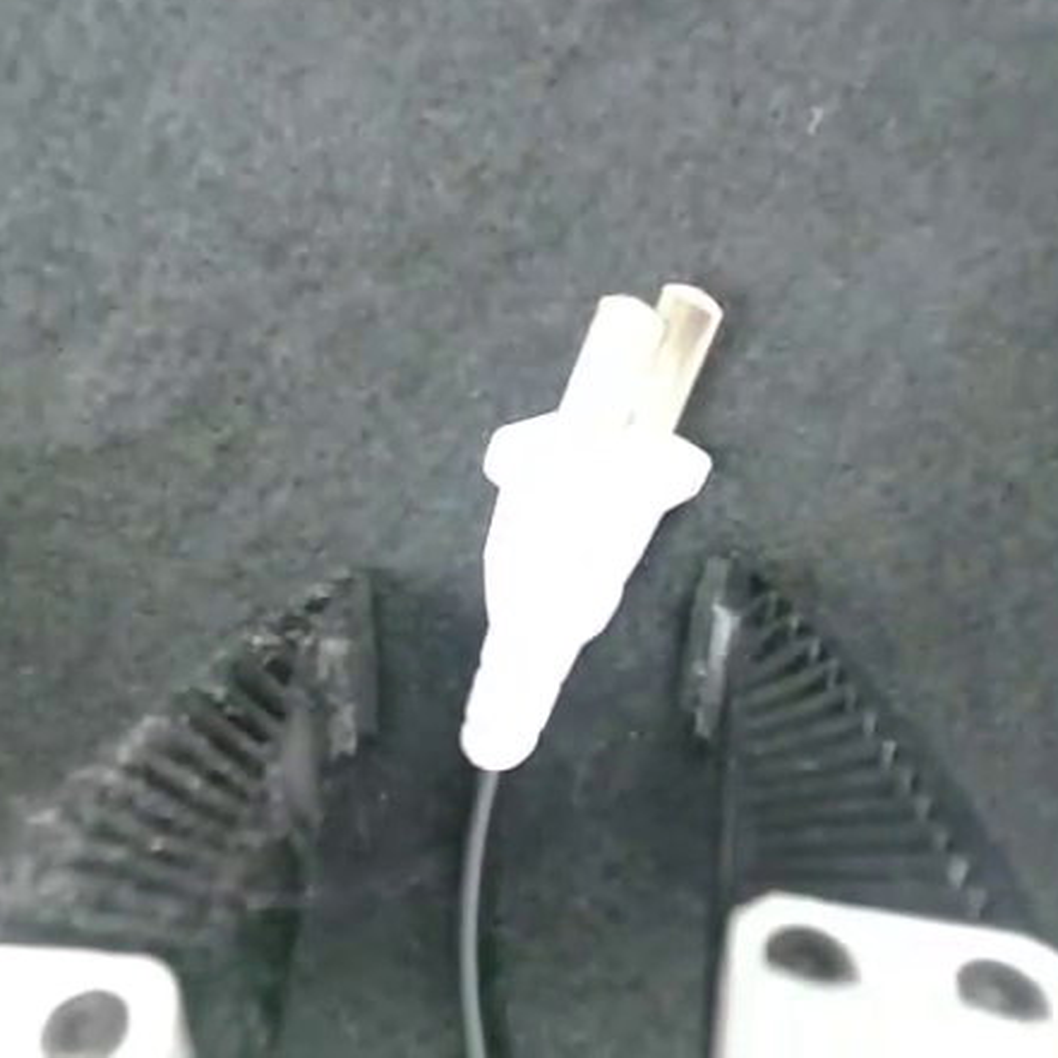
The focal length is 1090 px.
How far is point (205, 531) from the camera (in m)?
0.119
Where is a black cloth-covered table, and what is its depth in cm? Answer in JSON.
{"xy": [958, 149], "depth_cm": 10.7}
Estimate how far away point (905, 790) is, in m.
0.091
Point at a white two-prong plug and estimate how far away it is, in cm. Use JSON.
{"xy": [596, 507], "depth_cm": 10.5}
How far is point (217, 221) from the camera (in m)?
0.109
